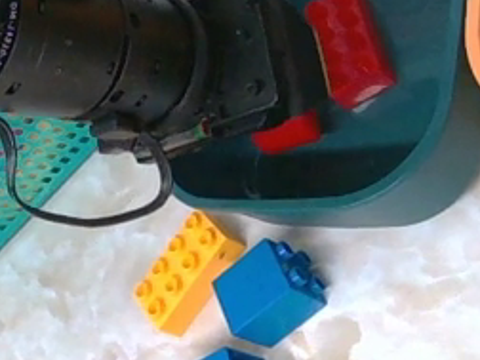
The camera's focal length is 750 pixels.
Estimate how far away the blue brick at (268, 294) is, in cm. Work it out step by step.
True size: about 4.3 cm
Opposite edges: (240, 260), (297, 328)
Apparent size = sqrt((297 - 240)^2 + (328 - 260)^2) = 89 px
Distance from the camera = focal length * true size / apparent size = 750 * 4.3 / 89 = 36.2 cm
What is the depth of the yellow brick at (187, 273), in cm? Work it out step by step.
True size: about 6.6 cm
Opposite edges: (151, 323), (222, 227)
Apparent size = sqrt((222 - 151)^2 + (323 - 227)^2) = 119 px
Distance from the camera = focal length * true size / apparent size = 750 * 6.6 / 119 = 41.6 cm
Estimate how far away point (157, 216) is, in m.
0.473
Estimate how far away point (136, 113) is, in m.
0.288
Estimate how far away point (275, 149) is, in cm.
41.0
